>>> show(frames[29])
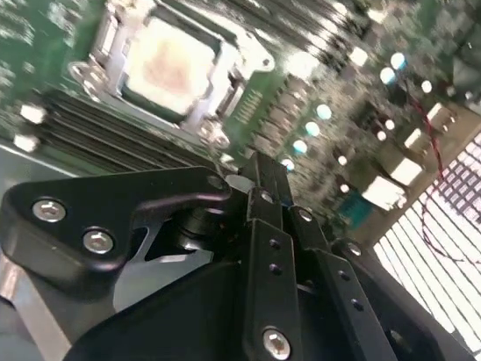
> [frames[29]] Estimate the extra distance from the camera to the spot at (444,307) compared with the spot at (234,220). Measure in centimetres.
The spot at (444,307) is farther by 5.3cm.
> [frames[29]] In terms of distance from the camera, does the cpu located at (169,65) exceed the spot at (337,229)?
Nope.
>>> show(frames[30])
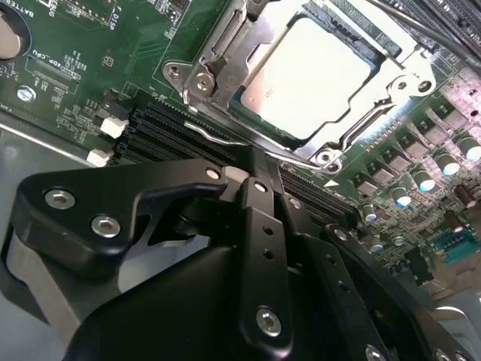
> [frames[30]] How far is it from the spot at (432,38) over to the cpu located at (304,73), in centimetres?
They're about 5.2cm apart.
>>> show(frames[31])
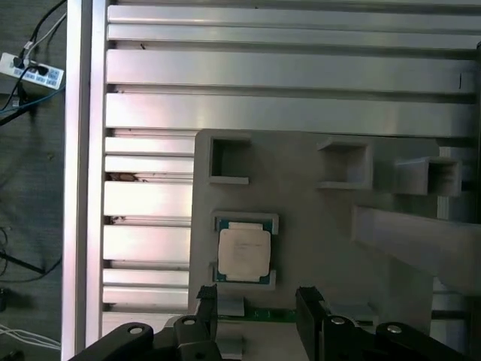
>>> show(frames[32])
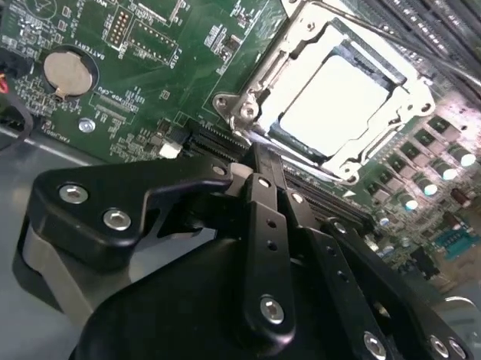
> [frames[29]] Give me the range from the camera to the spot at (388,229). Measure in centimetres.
About 22.5cm from the camera.
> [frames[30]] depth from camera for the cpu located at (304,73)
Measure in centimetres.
13.1cm or so.
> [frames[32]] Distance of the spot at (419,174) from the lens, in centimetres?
Somewhere near 19.3cm.
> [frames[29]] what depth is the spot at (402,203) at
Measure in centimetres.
Maybe 22.2cm.
